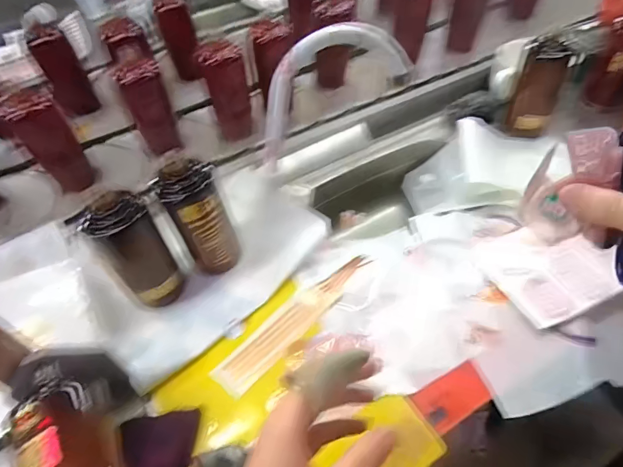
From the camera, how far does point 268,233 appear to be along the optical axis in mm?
594

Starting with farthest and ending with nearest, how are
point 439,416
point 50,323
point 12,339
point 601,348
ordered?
point 50,323, point 601,348, point 439,416, point 12,339

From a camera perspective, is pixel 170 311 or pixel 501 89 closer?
pixel 170 311

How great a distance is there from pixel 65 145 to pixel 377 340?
1.948ft

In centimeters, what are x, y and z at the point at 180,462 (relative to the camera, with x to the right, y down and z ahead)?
(-13.7, 24.0, 41.0)

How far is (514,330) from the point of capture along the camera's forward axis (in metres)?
0.49

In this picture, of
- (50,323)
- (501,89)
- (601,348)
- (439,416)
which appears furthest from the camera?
(501,89)

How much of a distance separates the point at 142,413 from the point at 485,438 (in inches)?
34.74

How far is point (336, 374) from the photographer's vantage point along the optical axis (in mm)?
280

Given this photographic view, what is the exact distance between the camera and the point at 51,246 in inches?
23.44

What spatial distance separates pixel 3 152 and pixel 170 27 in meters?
0.42

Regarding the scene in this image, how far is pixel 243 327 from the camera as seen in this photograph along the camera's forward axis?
1.691 feet

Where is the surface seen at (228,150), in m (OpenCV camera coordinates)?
(-0.159, -0.158, 0.750)

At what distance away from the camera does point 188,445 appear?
0.42 meters

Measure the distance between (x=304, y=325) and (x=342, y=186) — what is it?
316 millimetres

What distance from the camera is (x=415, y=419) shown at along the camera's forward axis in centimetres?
41.5

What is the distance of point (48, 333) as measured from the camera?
540 mm

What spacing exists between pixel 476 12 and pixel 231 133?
0.64 m

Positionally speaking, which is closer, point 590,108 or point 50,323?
point 50,323

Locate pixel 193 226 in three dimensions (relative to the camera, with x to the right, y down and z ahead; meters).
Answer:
(-0.151, -0.009, 0.501)

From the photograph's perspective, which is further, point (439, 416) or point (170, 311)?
point (170, 311)

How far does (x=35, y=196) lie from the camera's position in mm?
668

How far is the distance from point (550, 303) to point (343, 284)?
268mm
